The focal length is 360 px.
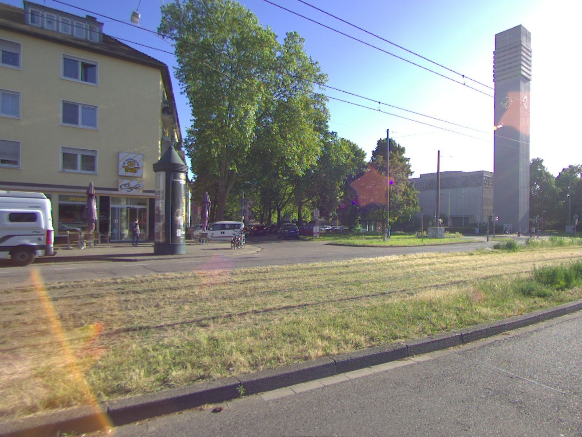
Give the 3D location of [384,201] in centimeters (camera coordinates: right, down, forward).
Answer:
(1077, -180, 4051)

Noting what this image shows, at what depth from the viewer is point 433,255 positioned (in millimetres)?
14314

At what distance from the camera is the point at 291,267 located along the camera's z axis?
1023 cm

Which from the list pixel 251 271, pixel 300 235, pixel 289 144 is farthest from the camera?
pixel 300 235

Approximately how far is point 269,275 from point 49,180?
2102 cm

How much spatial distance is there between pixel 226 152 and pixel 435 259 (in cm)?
2888

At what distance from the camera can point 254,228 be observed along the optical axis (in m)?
51.7

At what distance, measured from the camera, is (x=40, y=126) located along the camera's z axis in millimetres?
23148

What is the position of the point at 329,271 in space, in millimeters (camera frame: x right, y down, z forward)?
(1025, 1328, 9277)

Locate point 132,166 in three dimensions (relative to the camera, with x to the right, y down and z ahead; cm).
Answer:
(-1100, -351, 2576)

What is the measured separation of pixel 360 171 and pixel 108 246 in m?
50.5

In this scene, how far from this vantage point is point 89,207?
22263 millimetres

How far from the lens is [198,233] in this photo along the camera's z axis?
2657 cm

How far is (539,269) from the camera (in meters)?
8.41

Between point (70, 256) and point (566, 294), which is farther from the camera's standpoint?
point (70, 256)

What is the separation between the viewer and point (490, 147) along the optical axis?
72614 millimetres

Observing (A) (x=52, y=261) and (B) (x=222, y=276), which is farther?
(A) (x=52, y=261)

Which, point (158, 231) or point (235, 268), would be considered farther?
point (158, 231)

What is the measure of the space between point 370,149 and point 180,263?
56.1 meters

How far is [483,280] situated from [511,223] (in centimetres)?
7408

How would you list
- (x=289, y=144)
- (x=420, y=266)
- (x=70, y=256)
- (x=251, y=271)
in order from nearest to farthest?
(x=251, y=271)
(x=420, y=266)
(x=70, y=256)
(x=289, y=144)

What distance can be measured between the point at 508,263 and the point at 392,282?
6371mm

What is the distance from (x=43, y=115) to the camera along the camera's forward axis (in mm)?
23264
